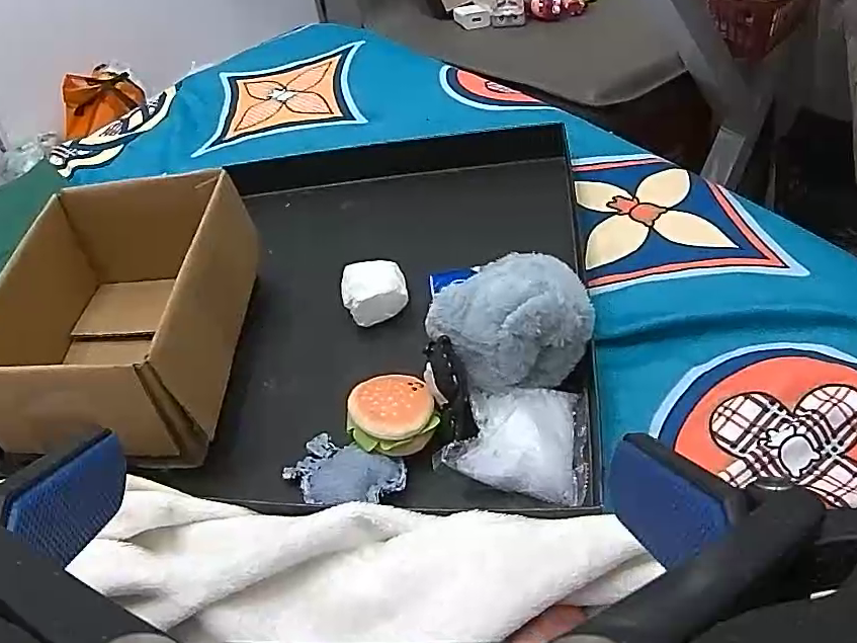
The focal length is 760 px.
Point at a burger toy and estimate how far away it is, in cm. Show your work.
Location: (393, 414)
Edges: (346, 415), (438, 415)
Size in pixels = 438 - 346 = 92 px
Actual size ≈ 5.1 cm
Distance = focal length * actual size / size in pixels = 760 * 5.1 / 92 = 42.1 cm
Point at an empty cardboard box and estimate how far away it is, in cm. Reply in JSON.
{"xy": [112, 336], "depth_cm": 54.6}
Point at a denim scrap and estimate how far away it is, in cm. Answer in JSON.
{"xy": [349, 478], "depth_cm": 40.1}
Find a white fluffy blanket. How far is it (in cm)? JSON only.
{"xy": [374, 569], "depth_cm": 32.6}
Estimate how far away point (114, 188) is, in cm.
54.6
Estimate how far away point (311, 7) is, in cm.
199.8
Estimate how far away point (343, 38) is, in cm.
89.6
